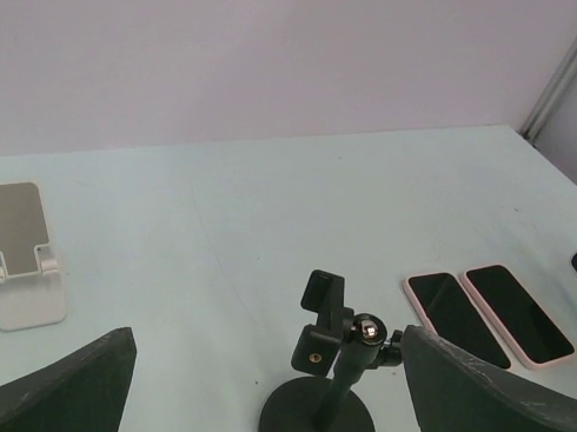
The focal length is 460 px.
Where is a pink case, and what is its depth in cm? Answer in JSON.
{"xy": [464, 280], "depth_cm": 59.8}
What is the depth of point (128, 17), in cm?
56.1
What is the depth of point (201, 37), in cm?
60.7
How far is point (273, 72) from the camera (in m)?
0.677
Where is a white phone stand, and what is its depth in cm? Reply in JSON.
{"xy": [8, 213], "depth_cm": 44.0}
